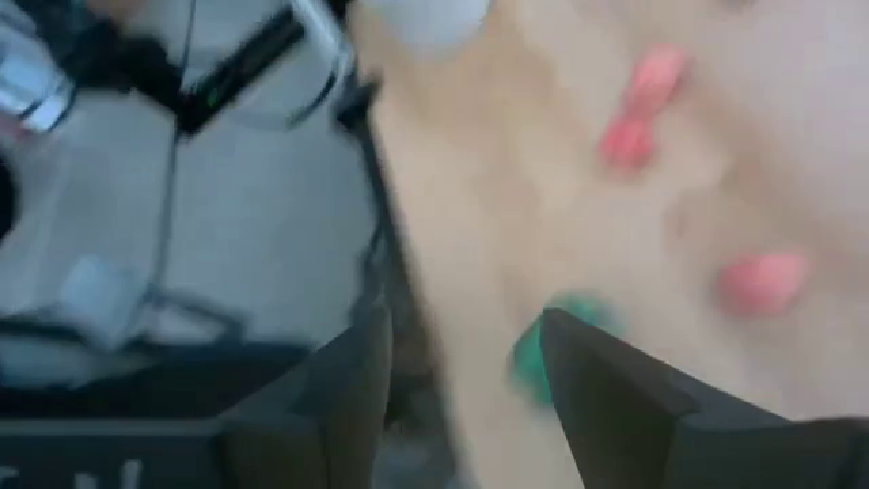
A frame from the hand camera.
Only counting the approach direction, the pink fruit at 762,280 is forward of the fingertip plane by 7.7cm.
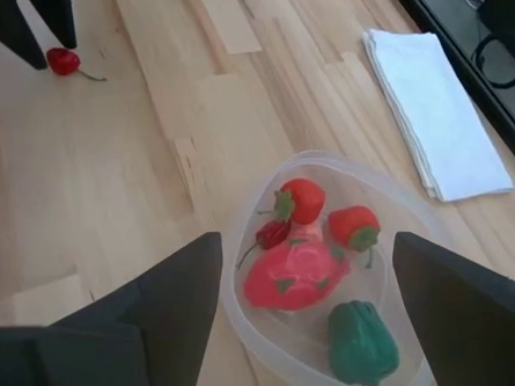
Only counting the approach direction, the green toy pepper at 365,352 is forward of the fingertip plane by 9.1cm.
